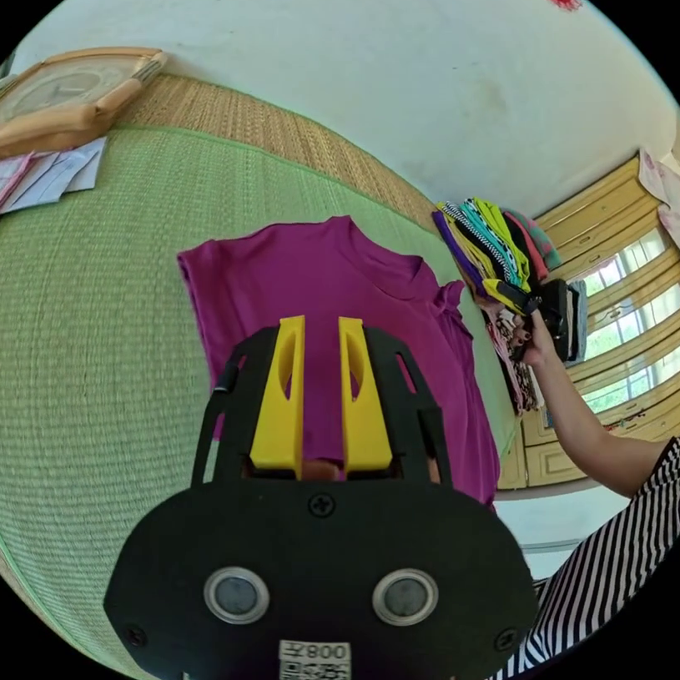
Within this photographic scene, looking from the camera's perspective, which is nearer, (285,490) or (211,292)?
(285,490)

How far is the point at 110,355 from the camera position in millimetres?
130

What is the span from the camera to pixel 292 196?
32.1cm

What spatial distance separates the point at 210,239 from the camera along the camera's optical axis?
0.20 m

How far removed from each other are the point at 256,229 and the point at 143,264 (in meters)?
0.14

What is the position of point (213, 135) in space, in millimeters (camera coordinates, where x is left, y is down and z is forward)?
(199, -331, 253)

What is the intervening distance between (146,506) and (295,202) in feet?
1.35

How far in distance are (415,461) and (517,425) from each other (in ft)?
3.28

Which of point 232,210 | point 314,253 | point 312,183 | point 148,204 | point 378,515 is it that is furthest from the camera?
point 312,183

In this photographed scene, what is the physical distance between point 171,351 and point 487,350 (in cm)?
83.2

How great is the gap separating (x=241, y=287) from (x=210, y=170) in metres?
0.19

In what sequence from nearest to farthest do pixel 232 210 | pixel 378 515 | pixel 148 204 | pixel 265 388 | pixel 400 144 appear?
pixel 378 515, pixel 265 388, pixel 148 204, pixel 232 210, pixel 400 144

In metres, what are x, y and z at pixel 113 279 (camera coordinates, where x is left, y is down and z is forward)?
(0.200, -0.052, 0.142)

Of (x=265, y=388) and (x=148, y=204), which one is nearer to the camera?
(x=265, y=388)

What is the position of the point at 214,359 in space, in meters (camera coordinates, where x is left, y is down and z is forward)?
(0.106, 0.017, 0.180)

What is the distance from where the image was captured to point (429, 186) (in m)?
0.81

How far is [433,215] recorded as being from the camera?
2.597ft

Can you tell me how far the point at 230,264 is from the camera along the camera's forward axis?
0.719 ft

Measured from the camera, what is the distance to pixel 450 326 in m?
0.52

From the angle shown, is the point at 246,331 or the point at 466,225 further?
the point at 466,225

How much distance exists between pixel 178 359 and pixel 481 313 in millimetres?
927

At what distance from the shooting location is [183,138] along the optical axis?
21.7 centimetres

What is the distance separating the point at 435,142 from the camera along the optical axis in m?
0.59
